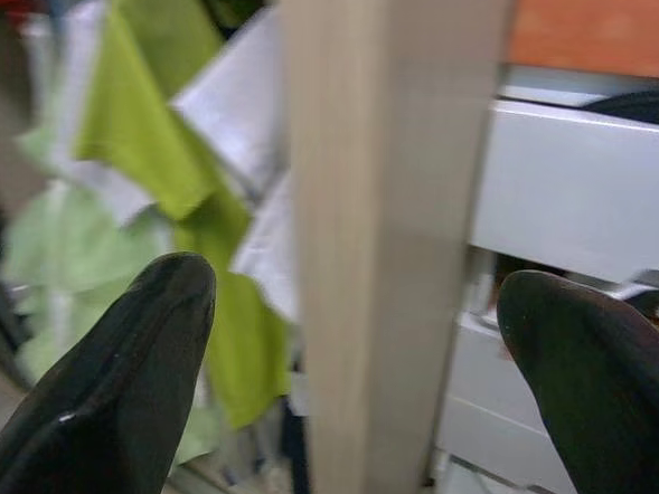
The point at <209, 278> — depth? 3.7 in
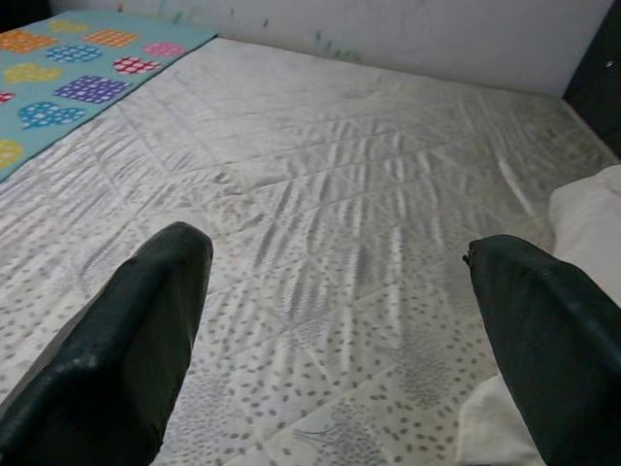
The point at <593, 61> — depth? 46.2 in
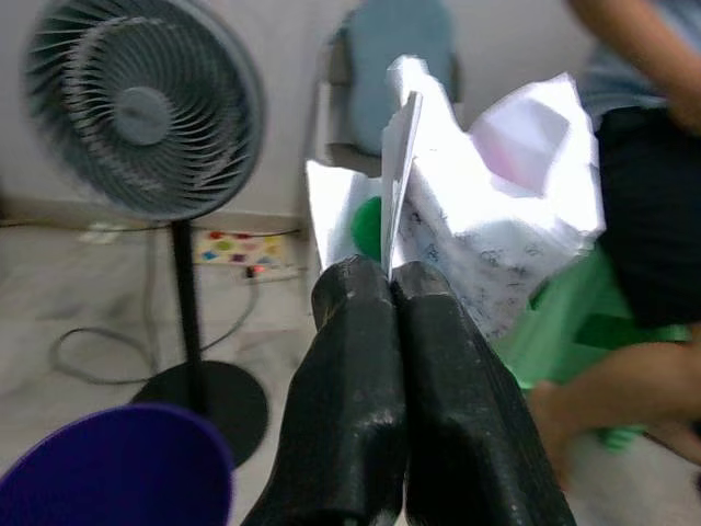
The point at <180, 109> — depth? 19.8 in
